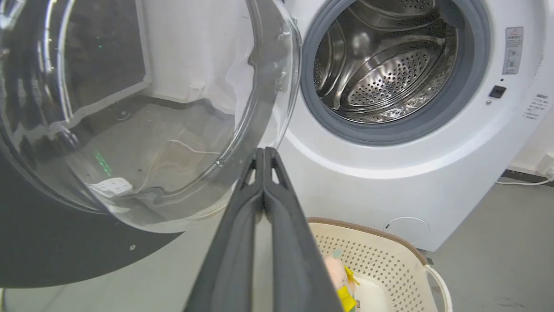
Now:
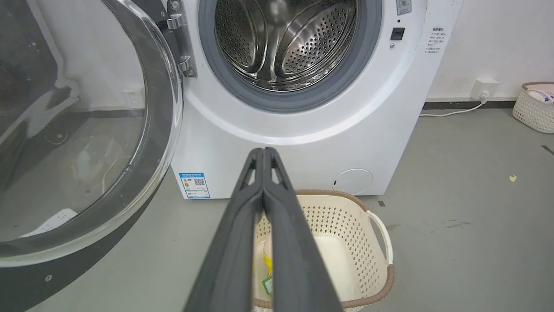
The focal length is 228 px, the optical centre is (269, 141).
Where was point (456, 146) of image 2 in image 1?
[515, 219]
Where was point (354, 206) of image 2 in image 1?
[411, 256]
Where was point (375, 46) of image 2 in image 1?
[471, 98]
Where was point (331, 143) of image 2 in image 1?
[397, 185]
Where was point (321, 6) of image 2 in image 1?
[404, 48]
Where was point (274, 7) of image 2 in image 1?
[356, 40]
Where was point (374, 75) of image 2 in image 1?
[462, 126]
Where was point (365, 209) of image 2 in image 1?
[423, 263]
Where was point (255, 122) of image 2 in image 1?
[324, 145]
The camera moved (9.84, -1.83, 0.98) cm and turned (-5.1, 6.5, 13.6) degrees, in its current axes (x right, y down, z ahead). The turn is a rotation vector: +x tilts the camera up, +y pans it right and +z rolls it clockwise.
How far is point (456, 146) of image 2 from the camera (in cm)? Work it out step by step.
Same point in image 1: (515, 219)
Lens distortion: too large to triangulate
Estimated depth ≈ 90.2 cm
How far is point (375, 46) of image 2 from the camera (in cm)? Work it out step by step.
Same point in image 1: (471, 98)
Lens distortion: too large to triangulate
Estimated depth ≈ 44.5 cm
